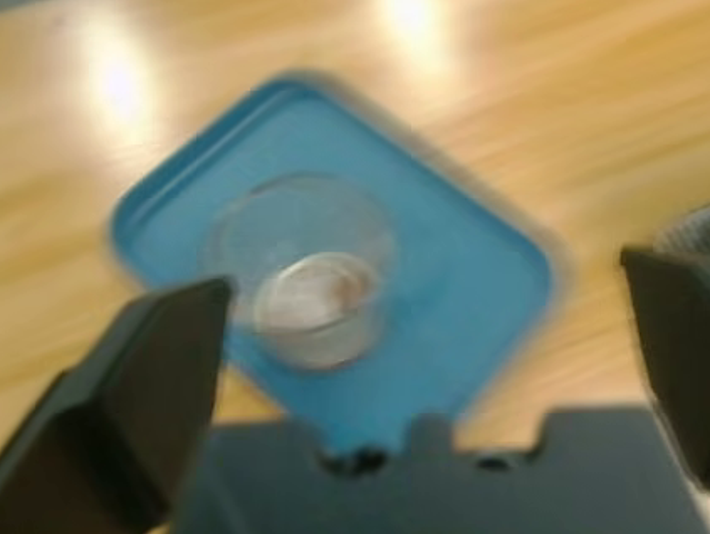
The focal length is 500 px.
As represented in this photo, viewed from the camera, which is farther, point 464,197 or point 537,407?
point 464,197

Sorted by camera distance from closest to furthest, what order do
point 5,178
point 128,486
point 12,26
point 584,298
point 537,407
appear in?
point 128,486 < point 537,407 < point 584,298 < point 5,178 < point 12,26

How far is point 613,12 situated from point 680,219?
0.182 m

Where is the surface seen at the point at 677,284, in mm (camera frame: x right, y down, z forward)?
(62, 3, 89)

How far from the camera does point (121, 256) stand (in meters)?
0.307

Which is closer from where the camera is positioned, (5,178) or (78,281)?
(78,281)

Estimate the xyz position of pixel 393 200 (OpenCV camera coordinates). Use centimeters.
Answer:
(2.4, -4.1, 31.2)

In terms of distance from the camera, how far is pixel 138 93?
1.175 feet

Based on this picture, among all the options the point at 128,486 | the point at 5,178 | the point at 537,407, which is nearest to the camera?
the point at 128,486

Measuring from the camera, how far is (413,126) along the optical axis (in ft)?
1.093

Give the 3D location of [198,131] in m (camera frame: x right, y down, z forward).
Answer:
(-0.098, -0.085, 0.343)

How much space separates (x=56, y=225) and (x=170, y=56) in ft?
0.446

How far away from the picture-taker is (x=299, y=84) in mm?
348

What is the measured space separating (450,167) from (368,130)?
0.059 metres

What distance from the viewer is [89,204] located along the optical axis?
0.329 m

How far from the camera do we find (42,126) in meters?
0.353

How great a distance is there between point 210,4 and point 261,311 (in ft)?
0.773

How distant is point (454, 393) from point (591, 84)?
235mm

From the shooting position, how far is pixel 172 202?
324 millimetres

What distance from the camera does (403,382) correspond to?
0.269 metres

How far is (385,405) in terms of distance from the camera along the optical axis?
26.5cm

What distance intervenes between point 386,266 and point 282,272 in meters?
0.060
